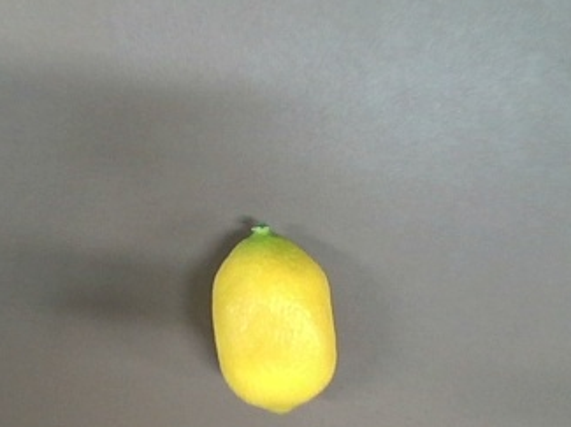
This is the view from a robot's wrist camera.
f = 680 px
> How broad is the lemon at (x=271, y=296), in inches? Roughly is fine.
2 in
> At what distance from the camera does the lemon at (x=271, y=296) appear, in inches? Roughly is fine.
12 in
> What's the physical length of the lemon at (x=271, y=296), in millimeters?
91 mm
